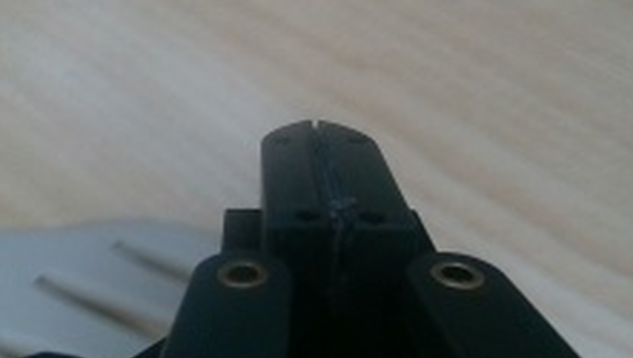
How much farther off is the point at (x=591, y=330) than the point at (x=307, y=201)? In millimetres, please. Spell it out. eighty-four millimetres
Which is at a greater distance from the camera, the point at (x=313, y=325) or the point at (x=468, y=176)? the point at (x=468, y=176)
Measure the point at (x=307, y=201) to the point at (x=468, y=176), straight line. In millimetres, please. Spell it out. one hundred ten millimetres
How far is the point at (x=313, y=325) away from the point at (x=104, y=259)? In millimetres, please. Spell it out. ninety millimetres
